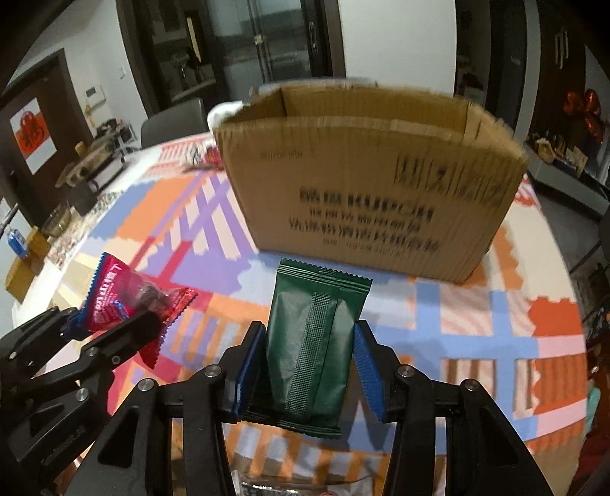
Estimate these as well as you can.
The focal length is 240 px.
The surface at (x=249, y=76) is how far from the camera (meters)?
1.141 meters
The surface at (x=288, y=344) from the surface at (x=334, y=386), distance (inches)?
1.2 inches
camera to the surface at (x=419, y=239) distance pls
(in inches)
7.0 inches
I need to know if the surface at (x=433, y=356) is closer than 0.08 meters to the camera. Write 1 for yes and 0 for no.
0
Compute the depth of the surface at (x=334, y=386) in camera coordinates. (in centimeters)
10.4 centimeters
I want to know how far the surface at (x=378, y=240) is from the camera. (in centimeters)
19.6 centimeters
